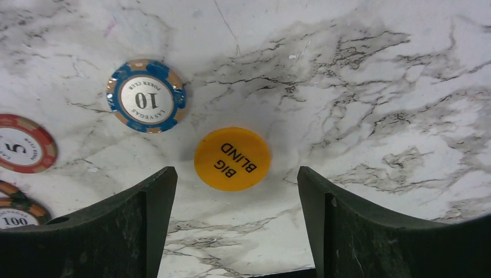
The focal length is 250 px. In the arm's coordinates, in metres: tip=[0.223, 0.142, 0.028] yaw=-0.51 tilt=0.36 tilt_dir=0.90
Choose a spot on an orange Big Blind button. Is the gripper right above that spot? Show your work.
Orange Big Blind button: at (231, 159)
Spot straight below the gripper: (237, 159)
Error right in the image ≈ -0.004 m
Error up in the image ≈ 0.000 m
Image right, in the arm's axes = (cos(yaw), sin(yaw)) = (cos(-0.51), sin(-0.51)) = (0.873, -0.488)
Image up, in the arm's axes = (-sin(yaw), cos(yaw)) = (0.488, 0.873)
Move = error right · image right + error up · image up = -0.004 · (0.873, -0.488) + 0.000 · (0.488, 0.873) = (-0.003, 0.002) m
New position = tip + move = (0.223, 0.142) + (-0.003, 0.002) = (0.220, 0.144) m
Distance to move = √((-0.003)² + 0.002²) = 0.004 m
Lined up (within 0.02 m)? 0.004 < 0.02, so yes
